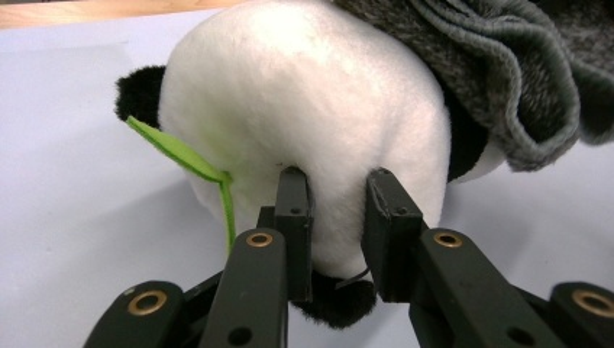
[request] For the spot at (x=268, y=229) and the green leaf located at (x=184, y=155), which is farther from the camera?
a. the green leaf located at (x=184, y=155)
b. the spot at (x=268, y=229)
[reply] a
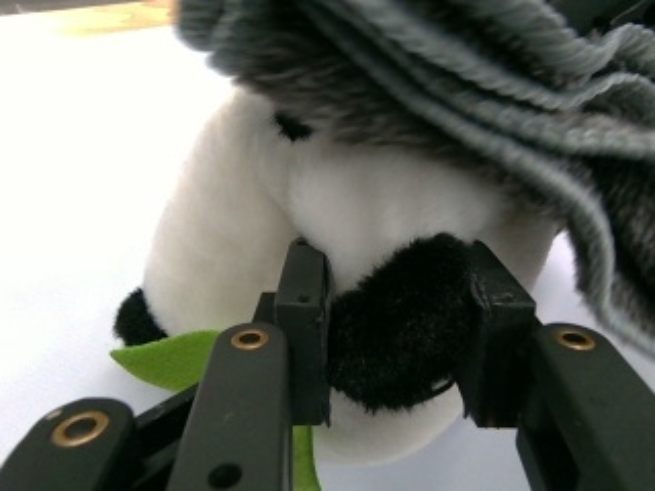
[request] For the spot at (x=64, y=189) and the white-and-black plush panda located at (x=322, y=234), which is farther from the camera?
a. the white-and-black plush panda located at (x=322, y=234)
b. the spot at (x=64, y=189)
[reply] b
